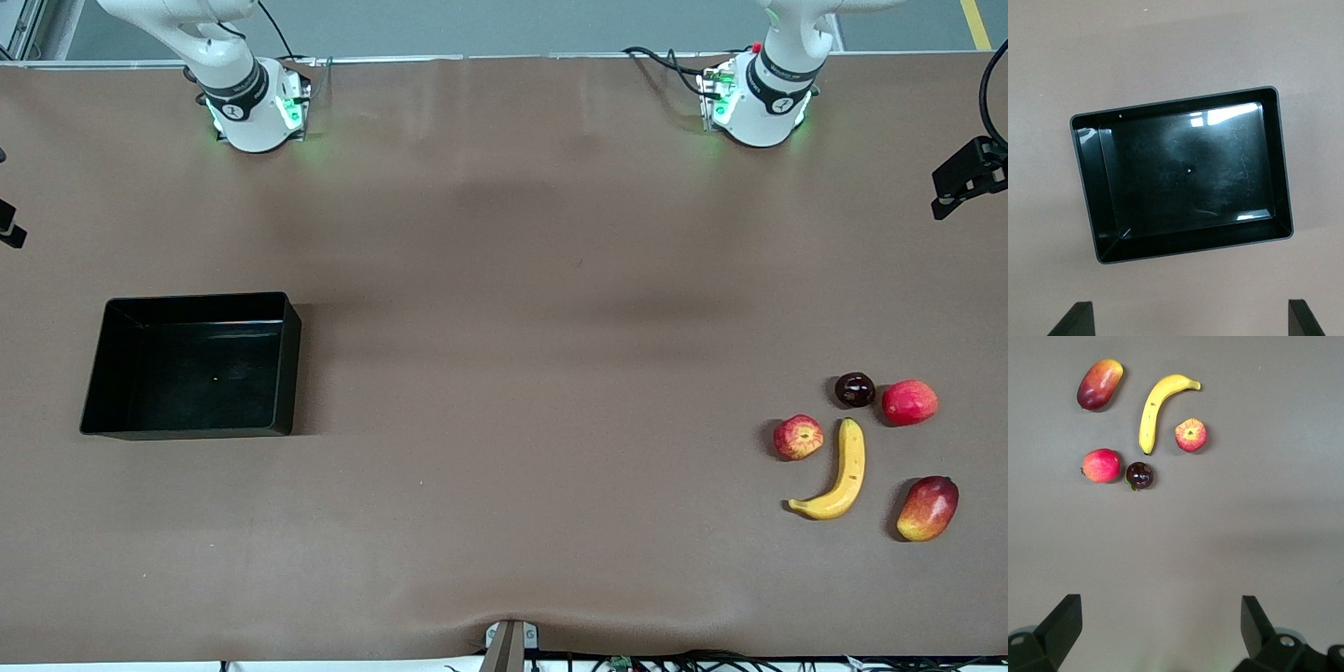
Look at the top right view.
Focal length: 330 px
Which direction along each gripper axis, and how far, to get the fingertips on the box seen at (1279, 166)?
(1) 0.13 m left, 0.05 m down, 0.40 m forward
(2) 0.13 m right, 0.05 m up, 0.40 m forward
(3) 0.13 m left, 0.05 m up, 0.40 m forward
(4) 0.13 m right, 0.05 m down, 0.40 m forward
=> (2) 0.13 m right, 0.05 m up, 0.40 m forward
